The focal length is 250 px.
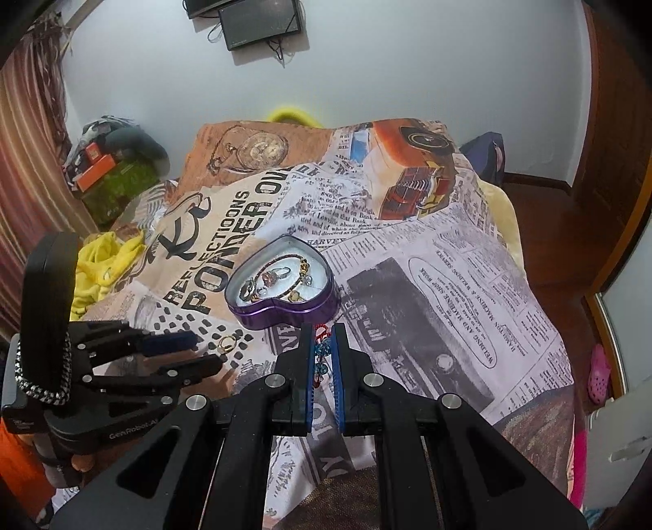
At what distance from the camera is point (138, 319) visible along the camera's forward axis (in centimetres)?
21.7

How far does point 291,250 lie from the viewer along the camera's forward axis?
25.7 centimetres

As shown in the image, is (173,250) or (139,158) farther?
(139,158)

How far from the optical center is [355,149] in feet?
1.987

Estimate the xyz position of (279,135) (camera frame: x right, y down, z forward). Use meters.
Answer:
(-0.100, -0.345, 0.581)

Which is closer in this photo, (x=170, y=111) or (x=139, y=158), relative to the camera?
(x=170, y=111)

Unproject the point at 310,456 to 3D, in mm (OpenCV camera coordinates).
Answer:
(-5, 122, 132)

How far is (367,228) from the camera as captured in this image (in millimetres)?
304

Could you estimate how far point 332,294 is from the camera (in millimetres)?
211

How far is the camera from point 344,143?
0.641 metres

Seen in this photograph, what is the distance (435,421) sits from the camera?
0.060m

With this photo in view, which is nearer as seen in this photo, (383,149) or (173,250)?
(173,250)

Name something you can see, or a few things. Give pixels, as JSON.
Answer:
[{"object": "red cord bracelet", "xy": [321, 350]}]

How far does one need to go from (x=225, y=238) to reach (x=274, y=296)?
0.150m

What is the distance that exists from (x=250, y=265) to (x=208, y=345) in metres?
0.091

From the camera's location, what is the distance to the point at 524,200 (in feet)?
3.820

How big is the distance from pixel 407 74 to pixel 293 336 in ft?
4.550

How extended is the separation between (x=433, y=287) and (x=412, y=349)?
0.220ft
